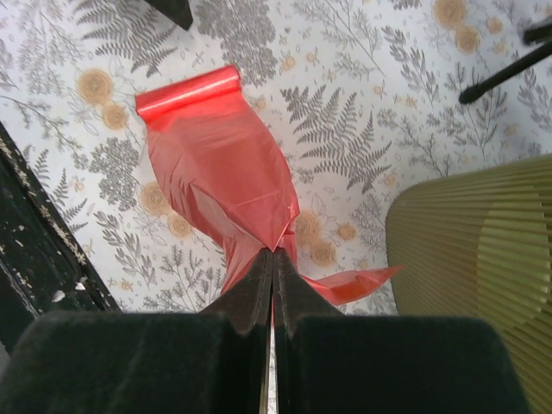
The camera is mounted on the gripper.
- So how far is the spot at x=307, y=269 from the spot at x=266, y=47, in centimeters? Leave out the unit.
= 26.8
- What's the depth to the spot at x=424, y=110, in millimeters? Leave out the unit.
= 406
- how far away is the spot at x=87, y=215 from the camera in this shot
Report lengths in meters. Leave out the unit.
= 0.397
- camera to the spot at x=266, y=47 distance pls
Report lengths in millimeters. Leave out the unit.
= 394
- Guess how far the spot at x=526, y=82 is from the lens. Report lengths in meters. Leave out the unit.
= 0.409
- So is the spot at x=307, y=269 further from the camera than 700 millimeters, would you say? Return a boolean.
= false
